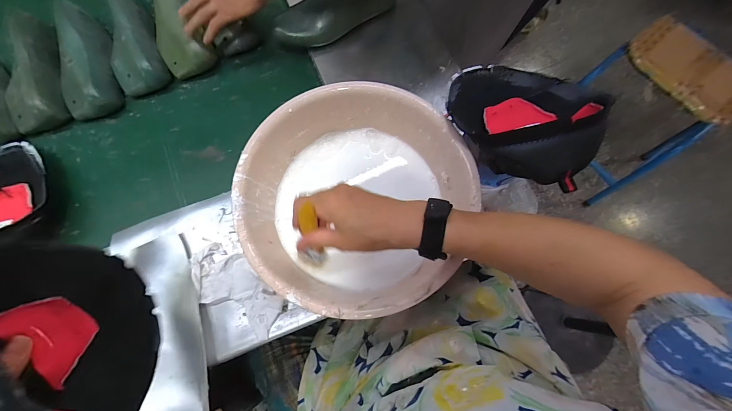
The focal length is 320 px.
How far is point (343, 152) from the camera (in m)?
0.397
